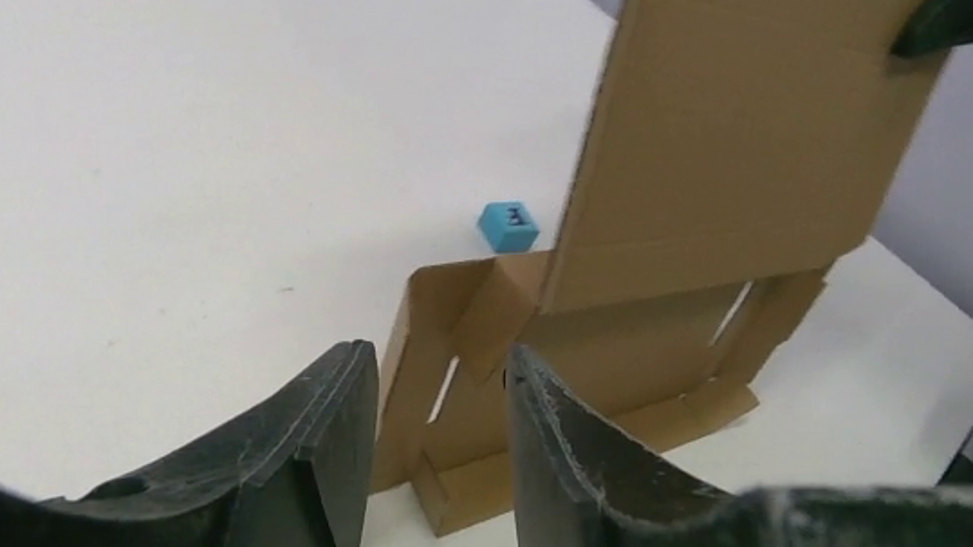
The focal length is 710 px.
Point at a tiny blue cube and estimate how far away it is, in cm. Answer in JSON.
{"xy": [508, 224], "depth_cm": 45.4}
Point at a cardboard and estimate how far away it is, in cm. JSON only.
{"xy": [755, 107], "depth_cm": 24.8}
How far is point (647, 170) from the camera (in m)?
0.23
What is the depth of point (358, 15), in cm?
61.2
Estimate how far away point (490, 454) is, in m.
0.34
